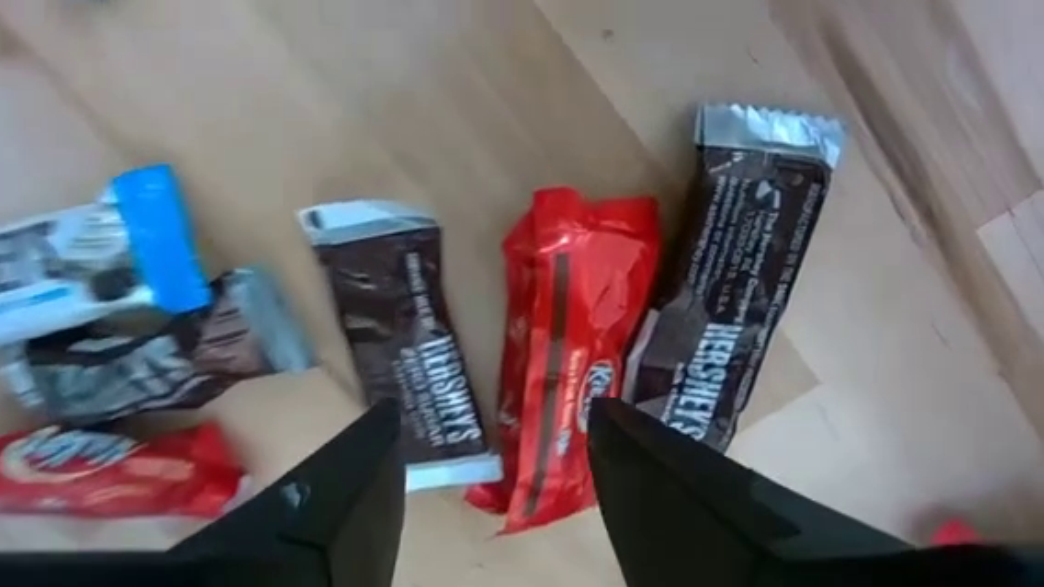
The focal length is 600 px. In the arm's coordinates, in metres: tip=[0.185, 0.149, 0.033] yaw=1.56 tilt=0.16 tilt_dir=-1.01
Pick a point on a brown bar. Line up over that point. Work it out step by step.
Brown bar: at (414, 368)
Where the gripper would land: (518, 367)
Offset right in the picture ≈ -0.025 m
Offset up in the picture ≈ -0.006 m
Picture right, in the arm's axes = (cos(yaw), sin(yaw)) = (cos(1.56), sin(1.56)) = (0.011, 1.000)
Picture up, in the arm's axes = (-sin(yaw), cos(yaw)) = (-1.000, 0.011)
Move = offset right · picture right + offset up · picture up = -0.025 · (0.011, 1.000) + (-0.006) · (-1.000, 0.011) = (0.006, -0.025) m
Goal = tip + move = (0.185, 0.149) + (0.006, -0.025) = (0.191, 0.124) m
Distance to move = √(0.006² + (-0.025)²) = 0.026 m
Lined up to begin with (within 0.02 m)? 0.026 ≥ 0.02, so no
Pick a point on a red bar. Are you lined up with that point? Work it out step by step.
Red bar: at (561, 350)
Where the gripper would land: (518, 367)
Offset right in the picture ≈ 0.009 m
Offset up in the picture ≈ 0.005 m
Picture right, in the arm's axes = (cos(yaw), sin(yaw)) = (cos(1.56), sin(1.56)) = (0.011, 1.000)
Picture up, in the arm's axes = (-sin(yaw), cos(yaw)) = (-1.000, 0.011)
Move = offset right · picture right + offset up · picture up = 0.009 · (0.011, 1.000) + 0.005 · (-1.000, 0.011) = (-0.005, 0.009) m
Goal = tip + move = (0.185, 0.149) + (-0.005, 0.009) = (0.180, 0.158) m
Distance to move = √((-0.005)² + 0.009²) = 0.010 m
Lined up (within 0.02 m)? 0.010 < 0.02, so yes
